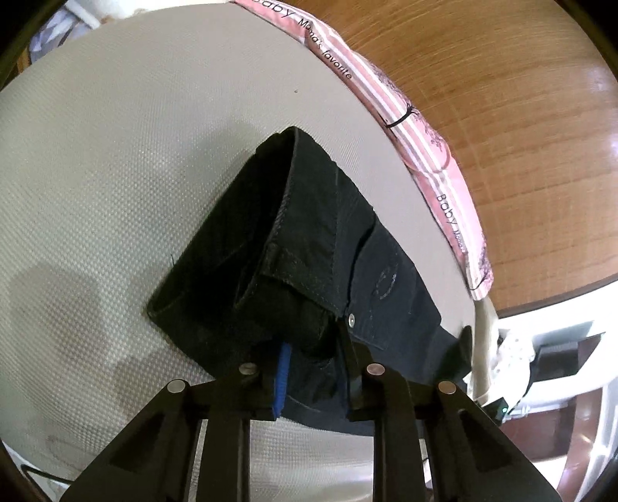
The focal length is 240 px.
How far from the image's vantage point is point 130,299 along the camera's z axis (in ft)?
0.368

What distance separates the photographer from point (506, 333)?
93.8 cm

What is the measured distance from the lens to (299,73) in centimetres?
27.6

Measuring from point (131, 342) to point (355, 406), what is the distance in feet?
0.420

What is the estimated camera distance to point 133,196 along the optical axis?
0.122 m

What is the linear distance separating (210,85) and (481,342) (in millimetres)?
1119

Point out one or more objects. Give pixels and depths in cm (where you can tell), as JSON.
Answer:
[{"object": "wooden panel", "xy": [502, 96]}, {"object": "metal rivet", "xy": [350, 319]}, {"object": "white textured mat", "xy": [115, 173], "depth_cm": 11.3}]

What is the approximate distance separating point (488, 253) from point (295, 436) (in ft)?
2.904

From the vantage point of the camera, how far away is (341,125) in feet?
1.018

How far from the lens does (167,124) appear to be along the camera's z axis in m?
0.143

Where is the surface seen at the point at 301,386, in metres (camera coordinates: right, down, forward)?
(-0.007, 0.098, 0.167)

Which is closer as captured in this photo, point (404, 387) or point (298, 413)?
point (404, 387)

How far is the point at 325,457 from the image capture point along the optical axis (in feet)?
0.568

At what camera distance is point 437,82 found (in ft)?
1.300

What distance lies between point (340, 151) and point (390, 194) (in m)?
0.120

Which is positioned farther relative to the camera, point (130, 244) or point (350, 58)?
point (350, 58)

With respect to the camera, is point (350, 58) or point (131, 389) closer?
point (131, 389)

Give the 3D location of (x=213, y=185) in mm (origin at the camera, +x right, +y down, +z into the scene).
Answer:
(-74, -58, 167)
